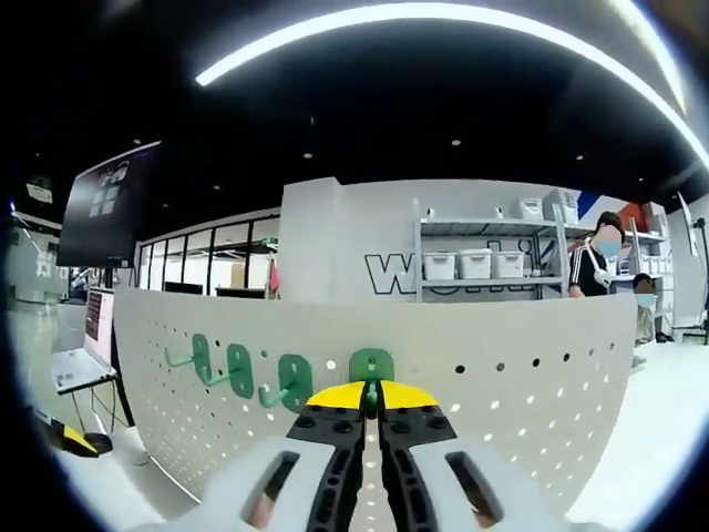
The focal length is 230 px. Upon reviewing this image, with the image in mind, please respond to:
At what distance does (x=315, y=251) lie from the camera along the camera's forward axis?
8.840ft

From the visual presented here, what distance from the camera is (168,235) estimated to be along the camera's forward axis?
162.69 inches

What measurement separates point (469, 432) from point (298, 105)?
2.546m

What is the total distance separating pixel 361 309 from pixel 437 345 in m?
0.049

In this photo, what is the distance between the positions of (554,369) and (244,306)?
22.0 centimetres

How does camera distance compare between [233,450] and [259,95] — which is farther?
[259,95]

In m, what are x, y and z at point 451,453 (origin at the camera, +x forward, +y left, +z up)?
(0.054, -0.026, -0.057)

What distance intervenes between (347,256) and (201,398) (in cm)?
259.1

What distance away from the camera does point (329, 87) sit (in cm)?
161.7

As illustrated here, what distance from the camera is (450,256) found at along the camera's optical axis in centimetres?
197.3

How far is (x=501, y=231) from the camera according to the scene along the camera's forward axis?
2.182m

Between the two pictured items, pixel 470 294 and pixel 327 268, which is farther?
pixel 327 268

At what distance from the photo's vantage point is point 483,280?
1.911 metres

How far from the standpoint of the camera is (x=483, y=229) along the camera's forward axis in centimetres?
220.5

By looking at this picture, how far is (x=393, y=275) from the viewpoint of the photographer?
102.97 inches

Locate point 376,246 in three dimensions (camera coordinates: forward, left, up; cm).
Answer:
(268.7, -9.1, 29.4)

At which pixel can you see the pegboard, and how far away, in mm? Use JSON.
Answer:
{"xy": [521, 377], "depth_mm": 112}
